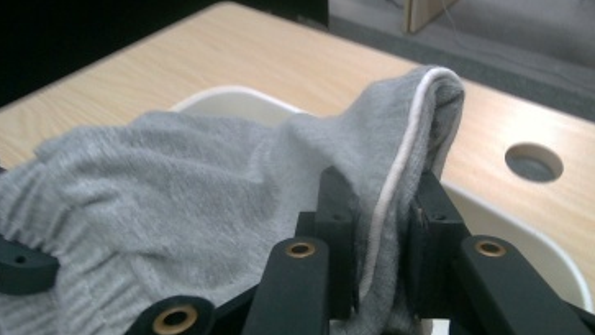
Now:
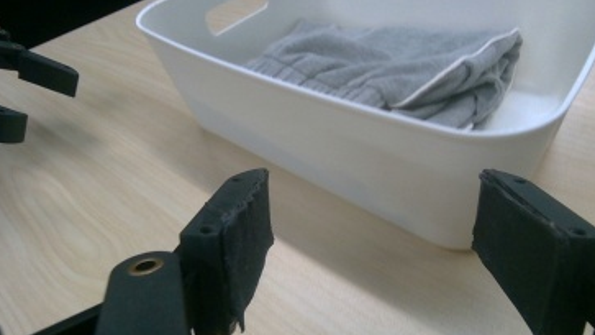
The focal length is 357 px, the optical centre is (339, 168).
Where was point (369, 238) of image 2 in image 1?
out of view
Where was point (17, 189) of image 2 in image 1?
out of view
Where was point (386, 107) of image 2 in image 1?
out of view
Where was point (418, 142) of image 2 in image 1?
out of view
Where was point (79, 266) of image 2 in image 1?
out of view
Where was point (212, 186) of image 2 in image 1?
out of view
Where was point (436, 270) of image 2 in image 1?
out of view
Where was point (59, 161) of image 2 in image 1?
out of view
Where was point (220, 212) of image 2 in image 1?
on the gripper
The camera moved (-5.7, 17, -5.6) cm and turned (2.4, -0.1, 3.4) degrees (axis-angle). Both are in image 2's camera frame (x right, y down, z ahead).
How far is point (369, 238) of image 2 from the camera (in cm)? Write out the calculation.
Same point in image 1: out of view, so can't triangulate
Depth ≈ 21.2 cm
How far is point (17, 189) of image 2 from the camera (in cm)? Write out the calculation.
Same point in image 1: out of view, so can't triangulate
Depth ≈ 27.9 cm
